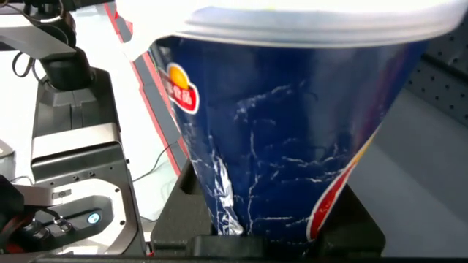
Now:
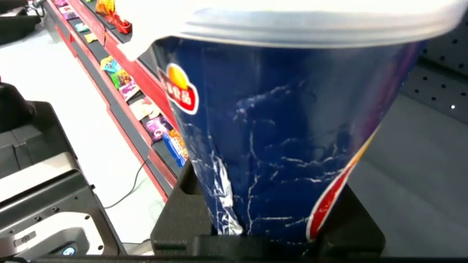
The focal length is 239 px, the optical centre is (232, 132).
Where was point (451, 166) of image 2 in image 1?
out of view
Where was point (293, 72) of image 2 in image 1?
on the gripper
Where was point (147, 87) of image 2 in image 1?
hidden
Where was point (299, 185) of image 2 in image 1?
on the gripper
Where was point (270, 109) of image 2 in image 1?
on the gripper
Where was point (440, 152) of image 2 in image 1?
out of view
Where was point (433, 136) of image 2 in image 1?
out of view
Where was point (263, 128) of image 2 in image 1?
on the gripper
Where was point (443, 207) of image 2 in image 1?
out of view
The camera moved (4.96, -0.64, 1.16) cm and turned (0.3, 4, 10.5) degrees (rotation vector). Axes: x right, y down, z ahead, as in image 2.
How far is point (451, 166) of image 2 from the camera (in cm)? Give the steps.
In image 1: out of view, so can't triangulate
Estimated depth ≈ 30.1 cm
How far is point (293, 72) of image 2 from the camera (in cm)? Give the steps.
In image 1: it moves with the camera, so can't triangulate
Estimated depth ≈ 4.2 cm
